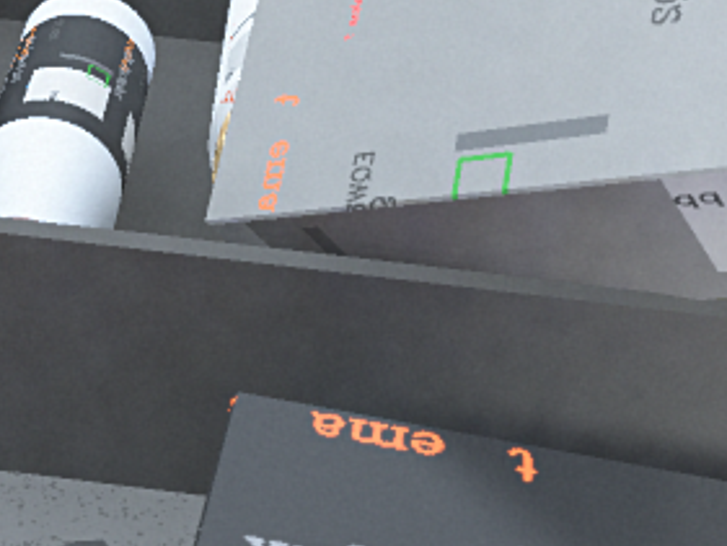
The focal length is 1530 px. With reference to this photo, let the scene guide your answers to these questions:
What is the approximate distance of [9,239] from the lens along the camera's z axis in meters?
0.349

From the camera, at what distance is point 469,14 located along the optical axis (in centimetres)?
36.4

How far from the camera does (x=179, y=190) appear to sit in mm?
509

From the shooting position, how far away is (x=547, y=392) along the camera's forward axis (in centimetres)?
37.5
